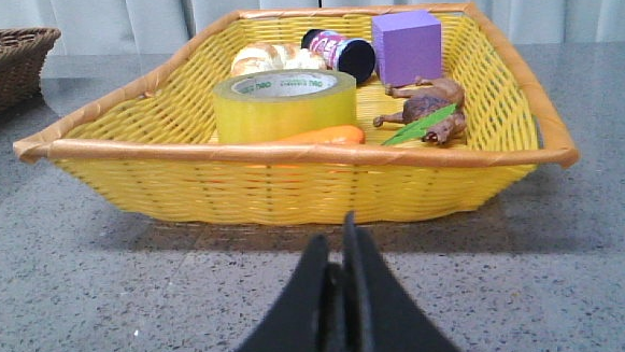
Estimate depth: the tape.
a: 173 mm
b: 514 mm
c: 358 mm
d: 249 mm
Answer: c
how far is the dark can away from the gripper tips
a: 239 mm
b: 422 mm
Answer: b
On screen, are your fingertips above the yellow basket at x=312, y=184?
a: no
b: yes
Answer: a
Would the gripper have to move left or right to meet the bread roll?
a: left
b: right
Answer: a
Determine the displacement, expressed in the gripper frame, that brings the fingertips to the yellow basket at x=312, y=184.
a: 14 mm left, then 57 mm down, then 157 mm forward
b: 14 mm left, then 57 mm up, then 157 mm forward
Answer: a
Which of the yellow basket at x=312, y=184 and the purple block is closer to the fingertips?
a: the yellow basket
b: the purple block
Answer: a
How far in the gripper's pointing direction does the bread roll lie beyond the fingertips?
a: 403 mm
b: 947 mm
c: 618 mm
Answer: a
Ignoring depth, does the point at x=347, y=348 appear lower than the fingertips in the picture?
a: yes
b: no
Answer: a
